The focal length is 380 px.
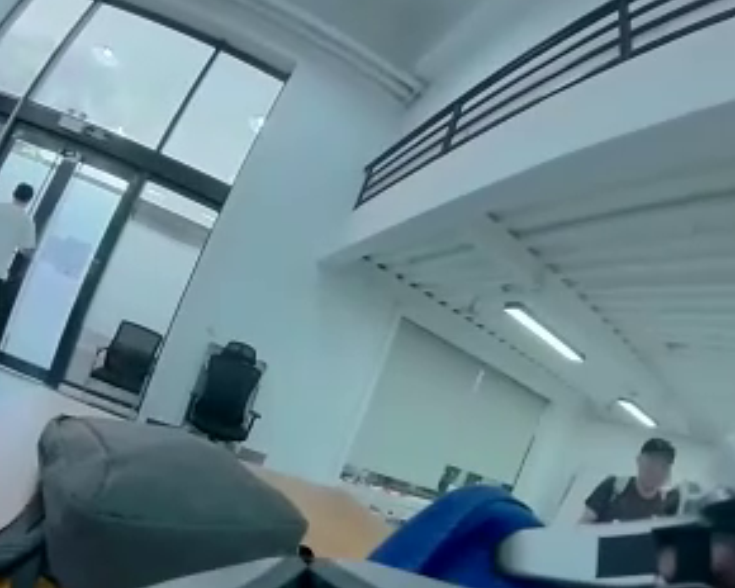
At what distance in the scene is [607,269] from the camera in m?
2.791

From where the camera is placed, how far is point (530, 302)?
12.398ft

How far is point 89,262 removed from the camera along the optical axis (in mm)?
3450

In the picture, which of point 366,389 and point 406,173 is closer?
point 406,173

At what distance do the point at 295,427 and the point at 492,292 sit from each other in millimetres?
2568

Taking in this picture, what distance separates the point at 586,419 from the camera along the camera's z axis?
6.119m

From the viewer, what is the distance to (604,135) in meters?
1.633

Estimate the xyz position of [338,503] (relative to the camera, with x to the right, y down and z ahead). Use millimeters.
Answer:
(-71, 602, 1000)

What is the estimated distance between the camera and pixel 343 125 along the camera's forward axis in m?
4.724

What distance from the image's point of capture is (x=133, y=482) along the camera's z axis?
29.3 cm

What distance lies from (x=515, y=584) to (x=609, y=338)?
4.132 meters

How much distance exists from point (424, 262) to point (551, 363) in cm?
275.4

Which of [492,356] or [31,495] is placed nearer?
[31,495]

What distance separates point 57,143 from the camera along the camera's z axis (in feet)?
11.184

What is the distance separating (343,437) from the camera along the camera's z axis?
4.270m

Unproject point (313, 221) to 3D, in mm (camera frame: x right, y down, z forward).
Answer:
(-605, -833, 4378)

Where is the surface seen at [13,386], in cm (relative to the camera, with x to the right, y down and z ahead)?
(-321.9, 72.8, 254.7)

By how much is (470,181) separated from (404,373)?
2.929 meters

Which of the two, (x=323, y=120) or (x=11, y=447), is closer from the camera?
(x=11, y=447)

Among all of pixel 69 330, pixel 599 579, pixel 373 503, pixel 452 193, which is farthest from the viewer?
pixel 373 503

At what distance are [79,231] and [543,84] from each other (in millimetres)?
4343

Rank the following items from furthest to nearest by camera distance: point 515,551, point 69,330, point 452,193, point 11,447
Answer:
point 69,330 > point 452,193 > point 11,447 > point 515,551

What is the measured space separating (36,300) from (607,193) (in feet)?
16.147
